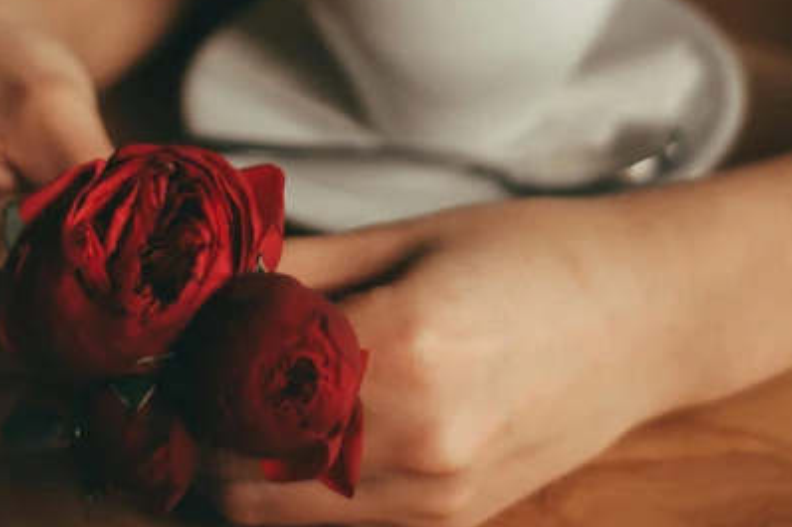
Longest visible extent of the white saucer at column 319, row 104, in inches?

It comes to about 6.0 in.

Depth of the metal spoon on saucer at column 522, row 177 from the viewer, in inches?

The depth is 23.9 in.

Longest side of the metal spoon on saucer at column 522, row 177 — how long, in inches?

About 5.0 in, I think.

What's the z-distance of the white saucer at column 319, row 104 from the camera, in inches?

About 25.1 in.

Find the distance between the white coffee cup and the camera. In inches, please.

It's roughly 23.5 in from the lens.

